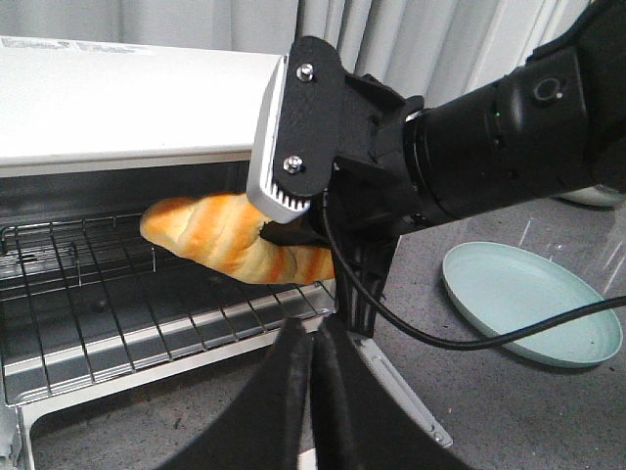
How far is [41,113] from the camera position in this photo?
281 mm

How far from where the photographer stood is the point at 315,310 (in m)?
0.42

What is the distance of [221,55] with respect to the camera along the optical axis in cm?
46.8

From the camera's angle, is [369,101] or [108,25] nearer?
[369,101]

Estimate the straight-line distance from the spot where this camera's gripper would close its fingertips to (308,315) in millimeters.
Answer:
306

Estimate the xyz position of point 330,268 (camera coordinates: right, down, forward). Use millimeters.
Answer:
(12, 37, 336)

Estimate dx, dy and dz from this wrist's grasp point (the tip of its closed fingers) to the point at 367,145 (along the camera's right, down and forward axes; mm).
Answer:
(24, -63, 93)

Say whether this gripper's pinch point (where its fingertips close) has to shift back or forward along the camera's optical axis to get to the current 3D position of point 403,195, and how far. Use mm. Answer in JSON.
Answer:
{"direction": "forward", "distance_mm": 97}

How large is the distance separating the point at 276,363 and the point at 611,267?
2.329 feet

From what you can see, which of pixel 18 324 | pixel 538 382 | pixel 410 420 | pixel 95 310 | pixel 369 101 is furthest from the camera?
pixel 538 382

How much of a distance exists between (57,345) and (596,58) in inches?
14.02

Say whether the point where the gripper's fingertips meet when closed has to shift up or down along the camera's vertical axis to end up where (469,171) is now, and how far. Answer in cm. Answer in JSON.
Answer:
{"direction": "up", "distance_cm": 5.1}

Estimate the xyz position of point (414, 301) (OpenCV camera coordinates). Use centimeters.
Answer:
(10.9, 9.3, 52.3)

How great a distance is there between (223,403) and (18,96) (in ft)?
0.83

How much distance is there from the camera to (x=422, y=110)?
0.23 m

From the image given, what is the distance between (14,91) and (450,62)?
2.408 ft

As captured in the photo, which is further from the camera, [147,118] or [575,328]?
[575,328]

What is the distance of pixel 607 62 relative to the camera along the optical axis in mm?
160

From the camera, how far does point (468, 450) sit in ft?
1.25

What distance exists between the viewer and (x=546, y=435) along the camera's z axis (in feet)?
1.33

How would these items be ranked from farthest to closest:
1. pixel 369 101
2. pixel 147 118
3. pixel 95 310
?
pixel 95 310, pixel 147 118, pixel 369 101

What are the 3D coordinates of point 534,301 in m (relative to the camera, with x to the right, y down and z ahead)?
(0.254, 0.098, 0.558)

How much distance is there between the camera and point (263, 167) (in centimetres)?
17.5

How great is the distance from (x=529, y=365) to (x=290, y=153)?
1.330 ft

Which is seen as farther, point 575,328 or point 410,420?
point 575,328

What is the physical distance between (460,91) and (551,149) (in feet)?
2.60

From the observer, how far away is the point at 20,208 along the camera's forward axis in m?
0.43
